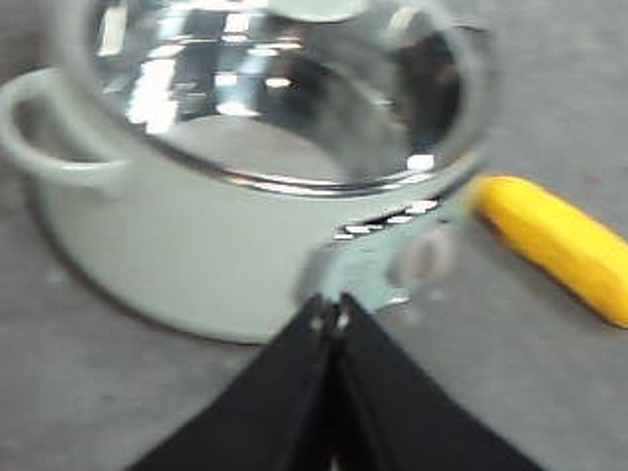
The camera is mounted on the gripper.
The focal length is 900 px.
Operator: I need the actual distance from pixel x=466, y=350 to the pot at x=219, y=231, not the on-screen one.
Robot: 19.1 centimeters
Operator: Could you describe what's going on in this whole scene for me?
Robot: A pale green pot-like container with a shiny rim and looped handle sits on a grey surface, with a bright yellow object to its right. The dark tips of a gripper reach in from the bottom of the view, and the picture is rather blurry.
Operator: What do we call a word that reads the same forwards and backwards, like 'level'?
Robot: It's called a palindrome.
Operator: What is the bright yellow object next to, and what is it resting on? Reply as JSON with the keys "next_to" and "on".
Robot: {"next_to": "pale green pot", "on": "grey surface"}
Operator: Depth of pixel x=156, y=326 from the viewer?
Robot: 49.8 centimeters
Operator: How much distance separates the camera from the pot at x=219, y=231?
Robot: 40.9 centimeters
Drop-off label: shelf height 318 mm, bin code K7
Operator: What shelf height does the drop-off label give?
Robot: 318 mm
